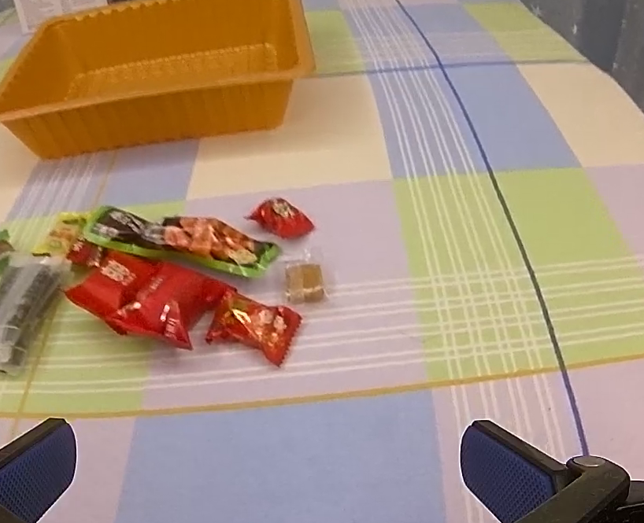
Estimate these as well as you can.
Query: depth of the surface at [560, 3]
[A] 94.3 cm
[B] 64.1 cm
Result: A
Query: Which is farther away in this picture, the surface at [377, 20] or the surface at [232, 226]?
[A] the surface at [377, 20]
[B] the surface at [232, 226]
Result: A
Query: What's the z-distance of the surface at [283, 42] from the camera?
[A] 55.1 cm
[B] 19.2 cm
[C] 32.5 cm
Result: A
Query: Compute the depth of the surface at [151, 259] in camera coordinates.
[A] 34.3 cm
[B] 67.0 cm
Result: A
Query: How far is the surface at [296, 3] from where the picture was taken?
[A] 102.7 cm
[B] 50.6 cm
Result: B
